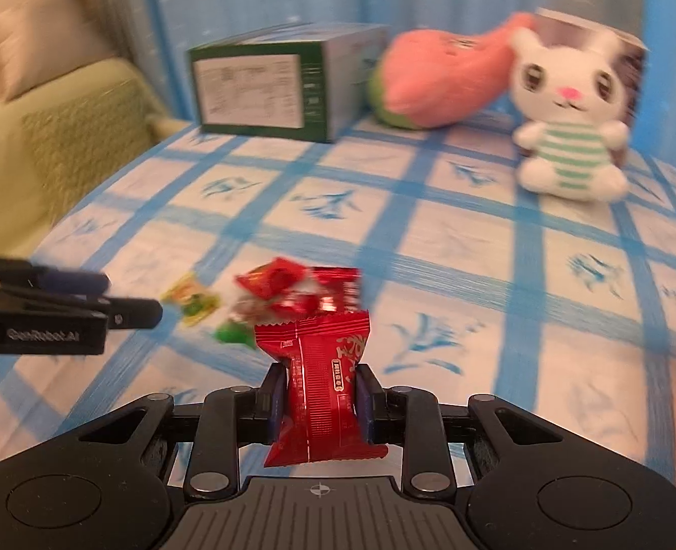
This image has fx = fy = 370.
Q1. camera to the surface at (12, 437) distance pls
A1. About 175 mm.

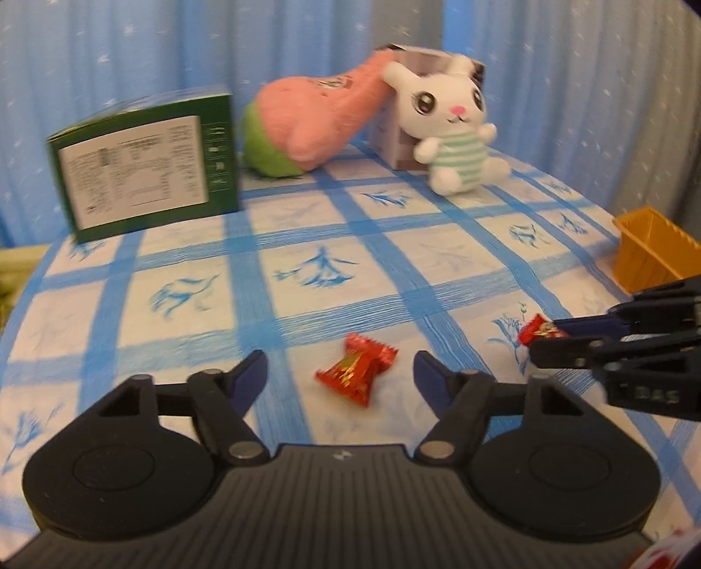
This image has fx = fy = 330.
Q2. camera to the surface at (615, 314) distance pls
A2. About 149 mm.

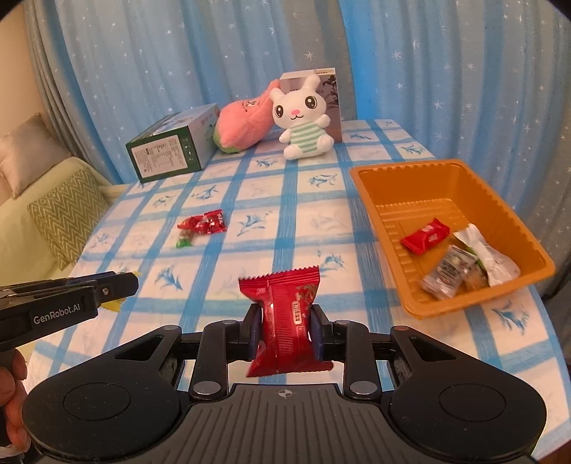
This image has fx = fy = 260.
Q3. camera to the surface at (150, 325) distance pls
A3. About 332 mm.

